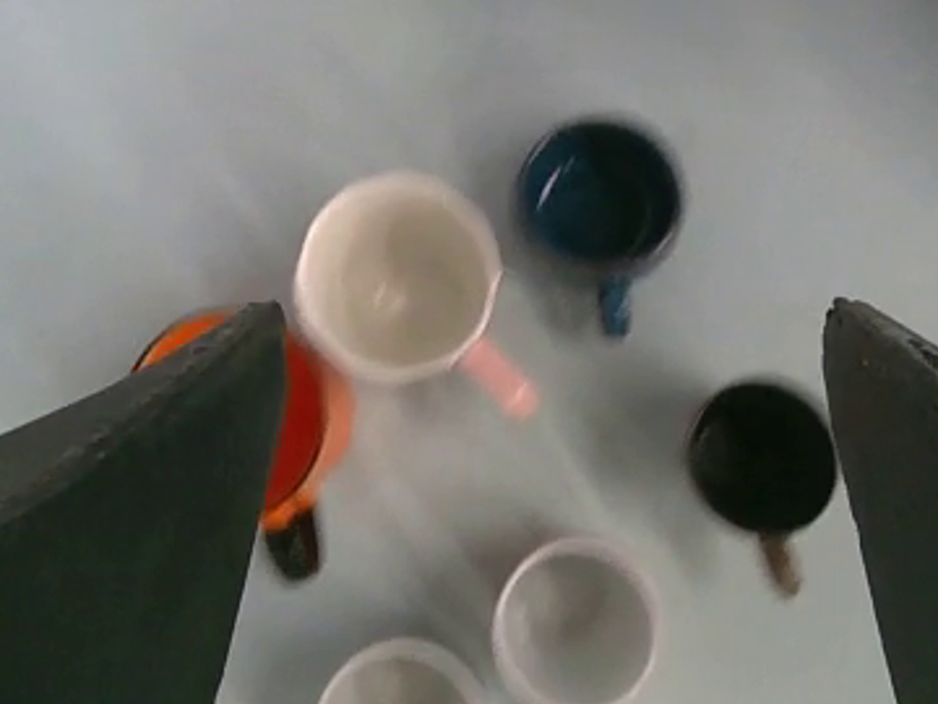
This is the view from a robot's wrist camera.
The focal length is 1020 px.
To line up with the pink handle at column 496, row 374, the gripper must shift left.
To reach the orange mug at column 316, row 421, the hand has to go left.
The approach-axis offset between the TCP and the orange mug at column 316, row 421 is one hundred twenty-seven millimetres.
